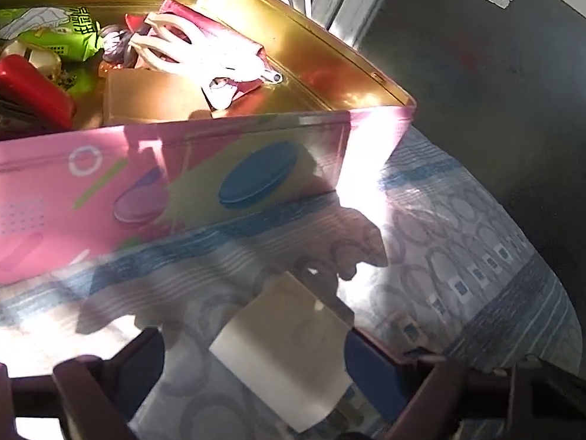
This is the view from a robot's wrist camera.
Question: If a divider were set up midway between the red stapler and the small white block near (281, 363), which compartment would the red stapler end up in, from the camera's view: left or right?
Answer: left

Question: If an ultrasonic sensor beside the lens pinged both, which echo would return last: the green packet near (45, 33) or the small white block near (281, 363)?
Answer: the green packet

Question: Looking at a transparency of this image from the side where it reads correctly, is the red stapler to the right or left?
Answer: left

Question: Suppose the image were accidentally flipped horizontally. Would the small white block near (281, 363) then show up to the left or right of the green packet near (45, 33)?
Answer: left

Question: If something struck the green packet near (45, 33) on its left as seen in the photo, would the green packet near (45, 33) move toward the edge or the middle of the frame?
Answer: the middle

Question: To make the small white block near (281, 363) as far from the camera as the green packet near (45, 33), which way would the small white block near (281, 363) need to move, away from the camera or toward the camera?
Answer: away from the camera

